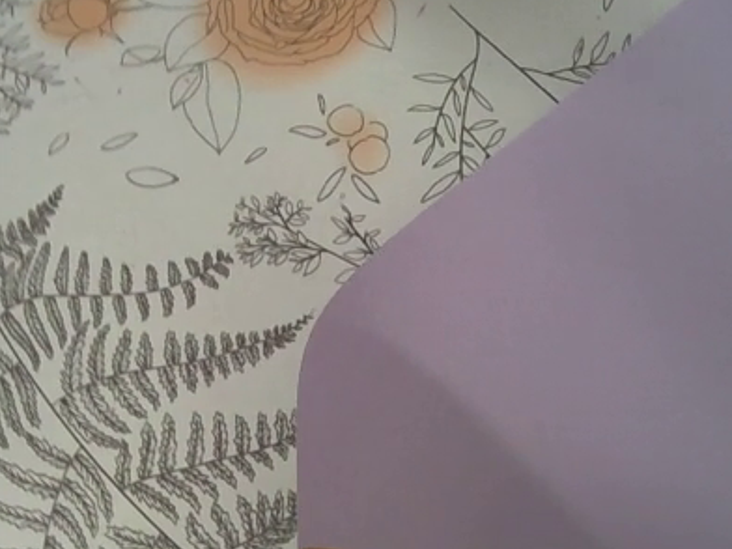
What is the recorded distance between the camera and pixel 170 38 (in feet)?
0.598

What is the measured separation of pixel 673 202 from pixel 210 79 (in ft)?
0.349

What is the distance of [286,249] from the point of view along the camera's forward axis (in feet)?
0.520

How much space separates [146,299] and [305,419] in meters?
0.044

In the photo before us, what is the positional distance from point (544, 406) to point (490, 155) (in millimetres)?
56

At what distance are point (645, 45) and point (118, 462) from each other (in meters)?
0.145

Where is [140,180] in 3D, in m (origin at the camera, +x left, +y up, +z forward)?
(0.052, 0.022, 0.167)

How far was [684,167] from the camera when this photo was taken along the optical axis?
15.8 cm

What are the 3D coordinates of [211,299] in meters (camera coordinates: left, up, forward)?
(0.033, -0.005, 0.155)

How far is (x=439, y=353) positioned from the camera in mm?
147

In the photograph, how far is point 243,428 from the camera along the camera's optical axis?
14.4cm

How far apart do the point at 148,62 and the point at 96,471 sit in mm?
99

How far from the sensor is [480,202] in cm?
15.9

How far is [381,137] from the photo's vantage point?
0.168 m

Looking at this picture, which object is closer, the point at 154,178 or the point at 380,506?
the point at 380,506

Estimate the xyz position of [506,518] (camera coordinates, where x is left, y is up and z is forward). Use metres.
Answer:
(-0.025, -0.044, 0.134)

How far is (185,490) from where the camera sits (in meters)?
0.140

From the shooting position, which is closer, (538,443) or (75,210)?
(538,443)

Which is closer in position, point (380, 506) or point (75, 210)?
point (380, 506)

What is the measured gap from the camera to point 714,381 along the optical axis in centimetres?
14.1

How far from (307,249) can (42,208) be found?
64 mm
